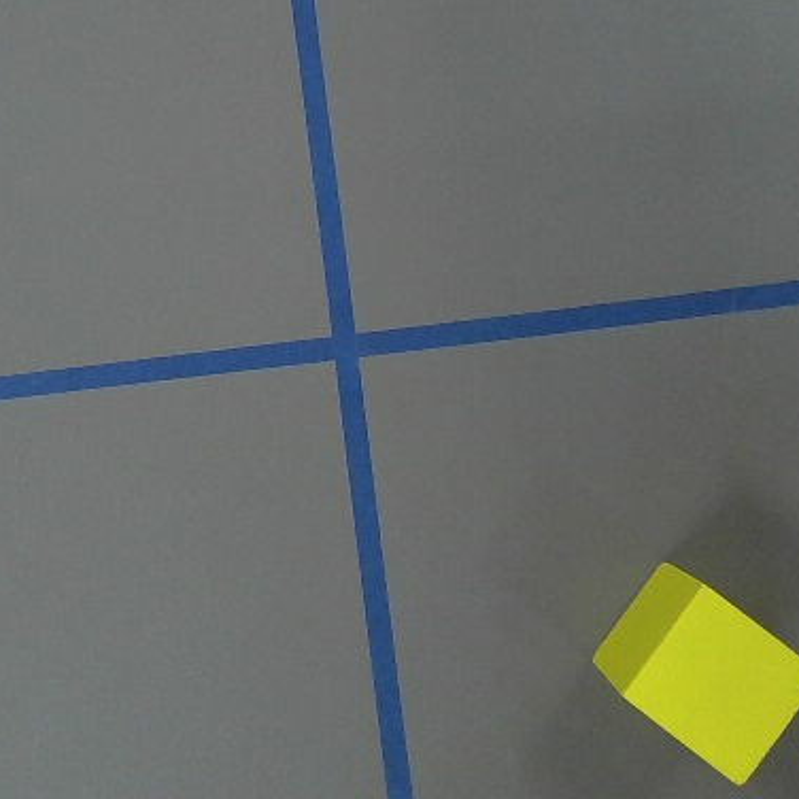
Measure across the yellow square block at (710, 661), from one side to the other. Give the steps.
Real size ≈ 4.9 cm
Edge pixels: (662, 725), (746, 616)
Size in the image = √((746 − 662)² + (725 − 616)²) = 138 px
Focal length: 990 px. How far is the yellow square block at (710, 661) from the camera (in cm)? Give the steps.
Depth = focal length × real size / size in the image = 990 × 4.9 / 138 = 35.2 cm
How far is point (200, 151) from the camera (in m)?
0.43
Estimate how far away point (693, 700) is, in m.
0.35
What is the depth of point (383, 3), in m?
0.43
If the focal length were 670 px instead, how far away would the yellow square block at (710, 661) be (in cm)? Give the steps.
Depth = focal length × real size / size in the image = 670 × 4.9 / 138 = 23.8 cm
